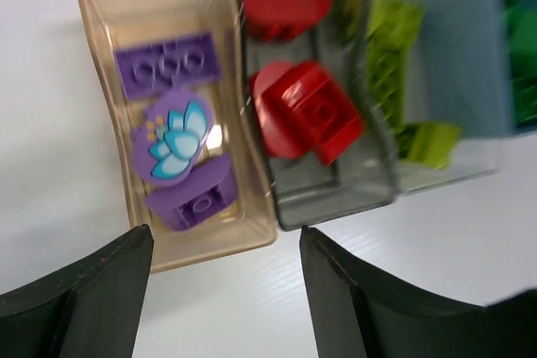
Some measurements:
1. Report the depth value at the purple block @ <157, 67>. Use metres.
Around 0.237 metres.
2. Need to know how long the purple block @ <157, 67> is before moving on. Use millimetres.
Around 61 millimetres.
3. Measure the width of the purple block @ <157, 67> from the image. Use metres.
Around 0.029 metres.
